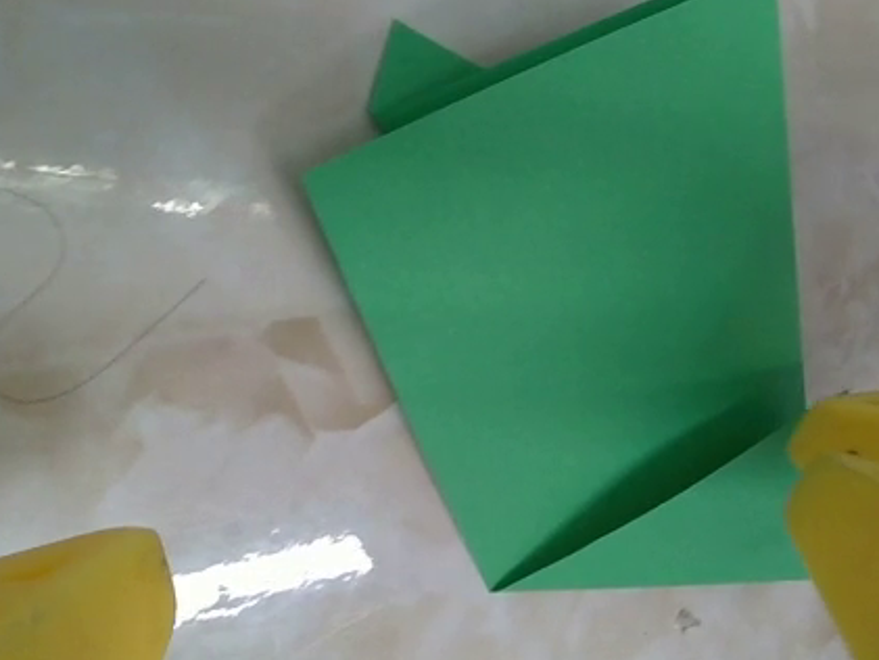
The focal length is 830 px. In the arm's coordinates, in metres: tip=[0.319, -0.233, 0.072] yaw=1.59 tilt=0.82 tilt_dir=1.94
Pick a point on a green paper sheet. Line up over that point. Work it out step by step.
Green paper sheet: at (560, 234)
Spot straight below the gripper: (297, 432)
Error right in the image: about 0.040 m
Error up in the image: about 0.031 m
Image right, in the arm's axes = (cos(yaw), sin(yaw)) = (cos(1.59), sin(1.59)) = (-0.019, 1.000)
Image up, in the arm's axes = (-sin(yaw), cos(yaw)) = (-1.000, -0.019)
Move = error right * image right + error up * image up = 0.040 * (-0.019, 1.000) + 0.031 * (-1.000, -0.019) = (-0.032, 0.039) m
Goal = tip + move = (0.319, -0.233) + (-0.032, 0.039) = (0.287, -0.194) m
Length of the move = sqrt((-0.032)^2 + 0.039^2) = 0.050 m
Lined up before moving (within 0.02 m)? 0.050 >= 0.02, so no
